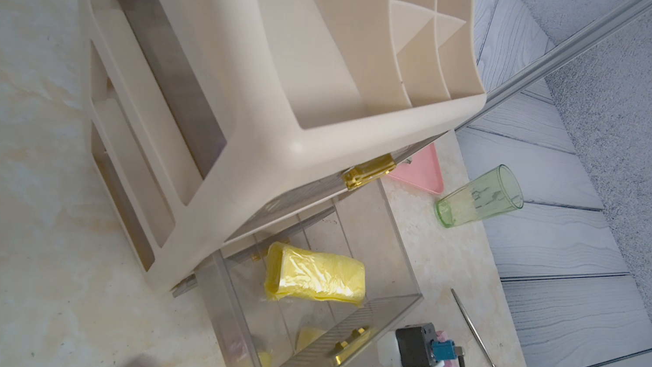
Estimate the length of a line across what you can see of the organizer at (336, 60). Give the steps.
True size ≈ 27.8 cm
Opposite edges: (90, 118), (483, 103)
Size in pixels = √((483 − 90)² + (118 − 103)²) = 393 px
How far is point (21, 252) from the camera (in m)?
0.237
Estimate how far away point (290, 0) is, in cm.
14.8
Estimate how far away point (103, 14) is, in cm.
15.5
